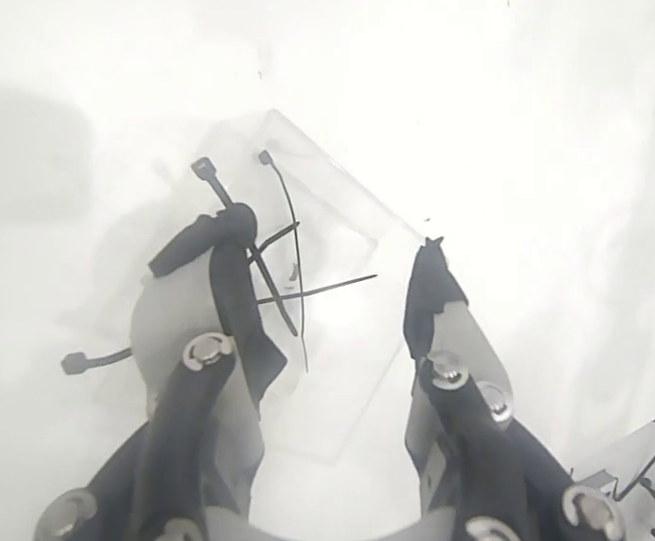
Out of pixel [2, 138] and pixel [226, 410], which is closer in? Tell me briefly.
Comparing pixel [2, 138] and pixel [226, 410], the smaller distance from the camera belongs to pixel [226, 410].

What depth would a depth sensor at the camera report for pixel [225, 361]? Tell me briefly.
In camera coordinates, pixel [225, 361] has a depth of 0.090 m.

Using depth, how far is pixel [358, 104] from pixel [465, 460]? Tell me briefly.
Measured in 3D, the distance from pixel [358, 104] to pixel [465, 460] is 0.149 m.

